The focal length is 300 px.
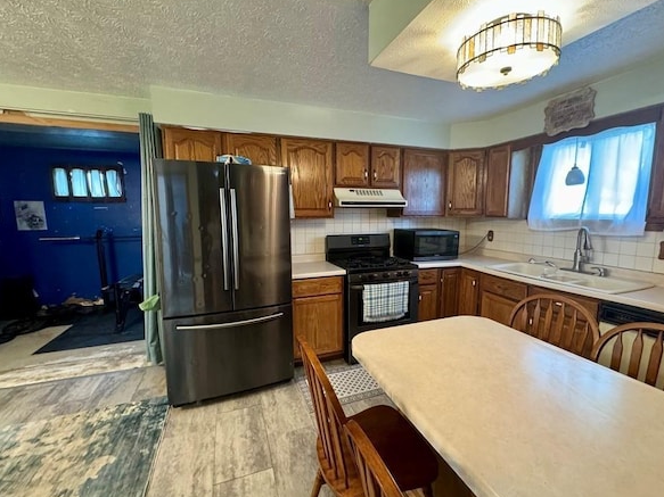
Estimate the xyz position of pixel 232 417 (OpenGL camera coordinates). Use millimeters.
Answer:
(-687, -1189, -2080)

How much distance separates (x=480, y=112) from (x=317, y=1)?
215cm

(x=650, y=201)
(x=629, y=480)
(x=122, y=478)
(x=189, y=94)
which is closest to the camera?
(x=629, y=480)

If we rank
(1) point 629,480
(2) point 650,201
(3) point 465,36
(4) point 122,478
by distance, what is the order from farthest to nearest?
(2) point 650,201 → (4) point 122,478 → (3) point 465,36 → (1) point 629,480

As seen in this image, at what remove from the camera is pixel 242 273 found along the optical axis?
7.30ft

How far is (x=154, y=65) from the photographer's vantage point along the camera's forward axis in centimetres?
206

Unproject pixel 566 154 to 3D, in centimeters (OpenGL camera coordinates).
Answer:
(204, 82, -252)

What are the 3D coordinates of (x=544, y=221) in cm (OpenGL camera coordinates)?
(200, 25, -272)

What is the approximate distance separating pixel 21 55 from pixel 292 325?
2.51 metres

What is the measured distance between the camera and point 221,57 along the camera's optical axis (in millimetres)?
1938

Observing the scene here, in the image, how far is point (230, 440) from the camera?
187 cm

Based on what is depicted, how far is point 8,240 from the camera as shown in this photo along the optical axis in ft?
13.8

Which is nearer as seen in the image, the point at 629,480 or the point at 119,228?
the point at 629,480

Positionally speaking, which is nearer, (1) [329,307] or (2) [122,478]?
(2) [122,478]

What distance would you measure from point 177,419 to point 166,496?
2.07ft

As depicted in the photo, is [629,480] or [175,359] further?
[175,359]

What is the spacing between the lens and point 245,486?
61.0 inches

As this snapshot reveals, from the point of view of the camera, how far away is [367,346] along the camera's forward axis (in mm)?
1245

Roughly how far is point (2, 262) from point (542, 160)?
6.61 metres

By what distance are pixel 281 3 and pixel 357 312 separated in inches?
86.9

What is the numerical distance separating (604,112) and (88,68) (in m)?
3.69

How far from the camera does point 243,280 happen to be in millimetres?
2235

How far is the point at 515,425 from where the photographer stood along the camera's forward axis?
76 cm
